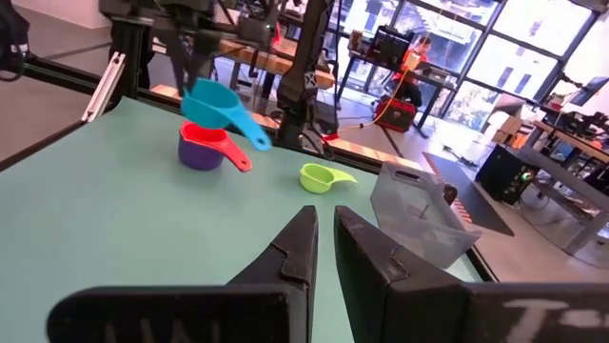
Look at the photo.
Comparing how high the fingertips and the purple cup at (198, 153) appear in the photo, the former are lower.
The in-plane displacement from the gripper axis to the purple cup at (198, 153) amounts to 7in to the left and 4in down.
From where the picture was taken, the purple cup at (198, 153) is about 20in away.
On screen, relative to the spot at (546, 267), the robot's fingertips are higher.
